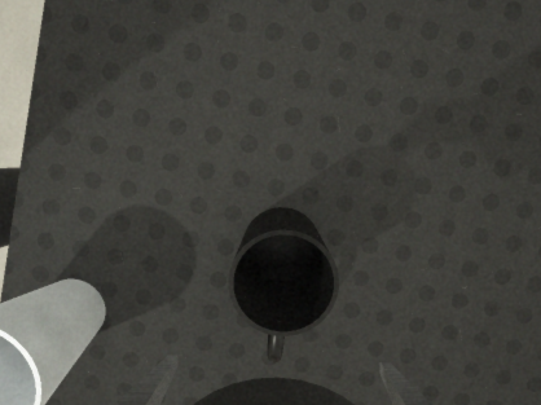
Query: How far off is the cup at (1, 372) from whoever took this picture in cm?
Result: 24.7
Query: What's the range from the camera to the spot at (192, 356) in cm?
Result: 29.9
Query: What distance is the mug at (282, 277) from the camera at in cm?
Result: 28.4
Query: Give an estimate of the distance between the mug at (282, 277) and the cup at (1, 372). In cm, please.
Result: 21.7
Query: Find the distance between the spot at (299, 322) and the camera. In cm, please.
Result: 21.0
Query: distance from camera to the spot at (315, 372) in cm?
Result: 30.0
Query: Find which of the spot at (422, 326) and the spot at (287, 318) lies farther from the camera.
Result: spot at (422, 326)
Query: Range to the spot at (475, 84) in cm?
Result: 26.2
